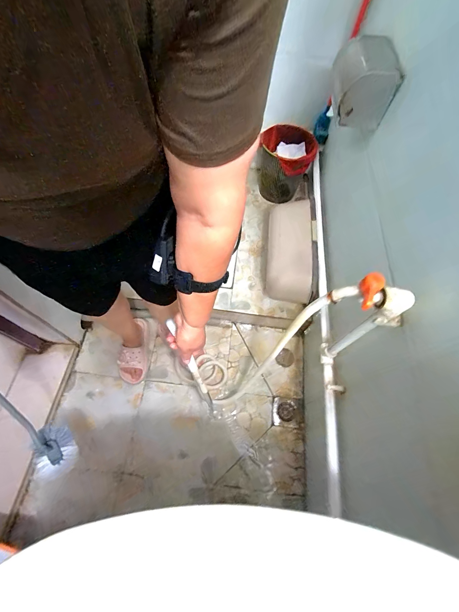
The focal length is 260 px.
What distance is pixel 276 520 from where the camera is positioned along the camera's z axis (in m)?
0.222

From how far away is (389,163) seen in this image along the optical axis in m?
0.622

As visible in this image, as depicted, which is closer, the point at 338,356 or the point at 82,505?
the point at 338,356

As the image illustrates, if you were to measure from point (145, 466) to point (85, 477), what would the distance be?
7.10 inches

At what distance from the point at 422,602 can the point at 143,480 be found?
0.827 metres

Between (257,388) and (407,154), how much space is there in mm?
842

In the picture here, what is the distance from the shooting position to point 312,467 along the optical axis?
2.846 ft

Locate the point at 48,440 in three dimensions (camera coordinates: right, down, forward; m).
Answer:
(-0.378, 0.282, 0.546)

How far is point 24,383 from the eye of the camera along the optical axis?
87.3 cm

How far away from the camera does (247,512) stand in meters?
0.221

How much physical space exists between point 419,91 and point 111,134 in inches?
25.08

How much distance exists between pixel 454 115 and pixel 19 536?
4.631 feet

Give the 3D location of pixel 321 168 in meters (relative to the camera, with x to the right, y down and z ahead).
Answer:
(0.390, -0.587, 1.112)

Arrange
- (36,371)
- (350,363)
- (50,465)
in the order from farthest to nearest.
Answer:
(36,371) → (350,363) → (50,465)

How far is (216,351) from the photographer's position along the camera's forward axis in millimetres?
1044

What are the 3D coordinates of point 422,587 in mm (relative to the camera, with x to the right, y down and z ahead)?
(160, 233, 216)

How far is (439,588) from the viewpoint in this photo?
21.3 centimetres

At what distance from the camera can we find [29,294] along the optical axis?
27.61 inches

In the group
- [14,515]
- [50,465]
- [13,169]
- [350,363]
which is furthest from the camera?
[14,515]

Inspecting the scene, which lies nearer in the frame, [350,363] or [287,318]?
[350,363]

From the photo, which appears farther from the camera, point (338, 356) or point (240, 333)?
point (240, 333)

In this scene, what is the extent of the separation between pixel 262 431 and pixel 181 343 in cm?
64.4

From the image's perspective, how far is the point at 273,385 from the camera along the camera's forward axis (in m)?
1.008
